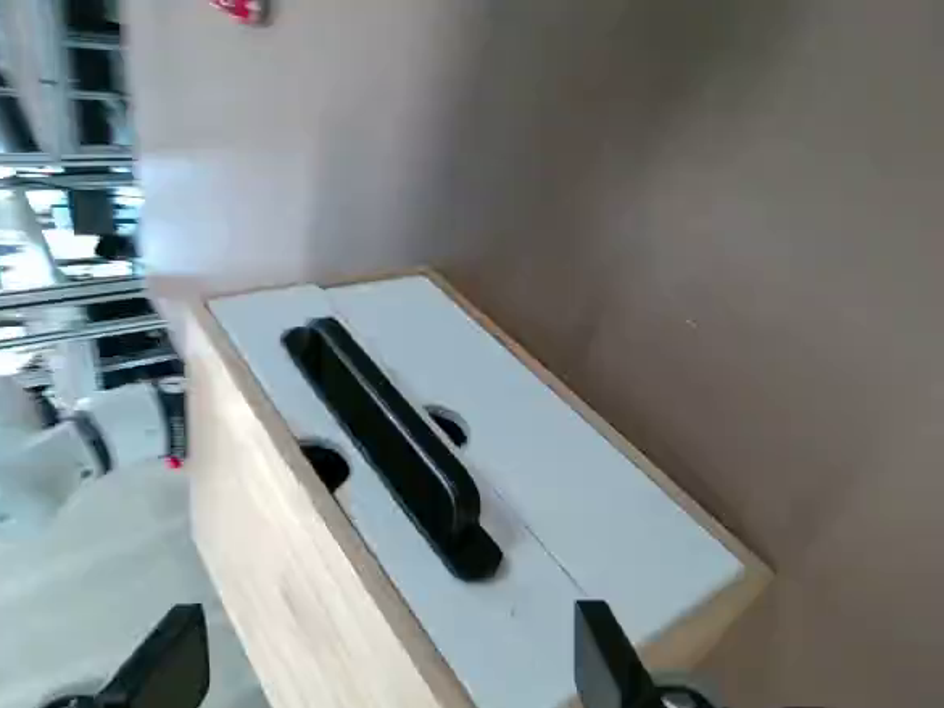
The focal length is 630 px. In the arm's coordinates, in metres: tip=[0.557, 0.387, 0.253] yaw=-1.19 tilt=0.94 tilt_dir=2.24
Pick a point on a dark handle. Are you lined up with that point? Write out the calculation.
Dark handle: at (397, 449)
Going straight down, the gripper lands at: (830, 389)
Error right in the picture ≈ -0.134 m
Error up in the picture ≈ -0.034 m
Picture right, in the arm's axes = (cos(yaw), sin(yaw)) = (cos(-1.19), sin(-1.19)) = (0.372, -0.928)
Picture up, in the arm's axes = (-sin(yaw), cos(yaw)) = (0.928, 0.372)
Move = error right * picture right + error up * picture up = -0.134 * (0.372, -0.928) + (-0.034) * (0.928, 0.372) = (-0.081, 0.112) m
Goal = tip + move = (0.557, 0.387) + (-0.081, 0.112) = (0.476, 0.499) m
Distance to move = sqrt((-0.081)^2 + 0.112^2) = 0.138 m
Lined up (within 0.02 m)? 0.138 >= 0.02, so no
